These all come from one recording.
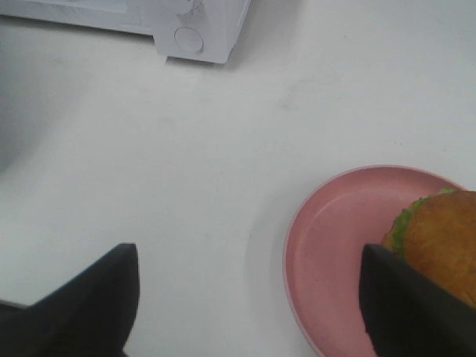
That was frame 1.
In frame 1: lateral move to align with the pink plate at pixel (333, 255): Right: 7.8 centimetres.
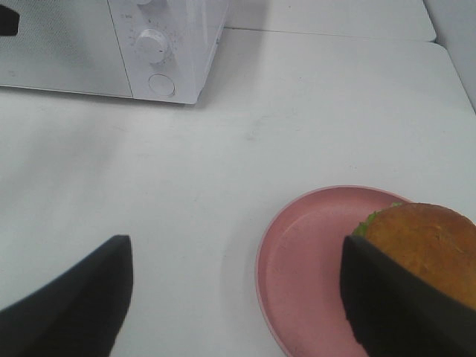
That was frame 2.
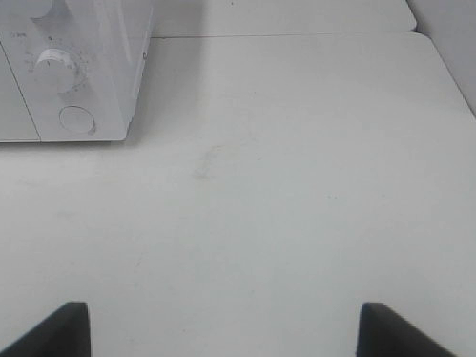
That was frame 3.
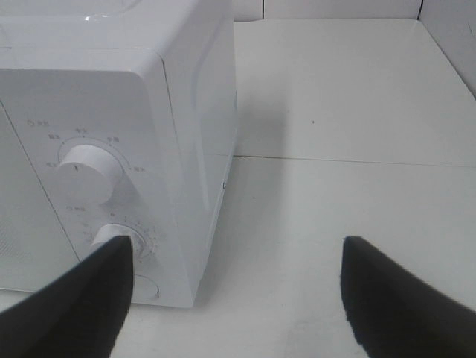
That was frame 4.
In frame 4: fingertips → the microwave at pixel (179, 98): 16.9 centimetres.
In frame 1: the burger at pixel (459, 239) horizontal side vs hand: Right.
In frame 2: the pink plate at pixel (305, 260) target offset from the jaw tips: Right: 7.1 centimetres, then down: 14.8 centimetres, then forward: 20.6 centimetres.
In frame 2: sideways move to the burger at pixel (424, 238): Right: 14.6 centimetres.
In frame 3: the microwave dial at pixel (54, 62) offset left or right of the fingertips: Left: 14.5 centimetres.
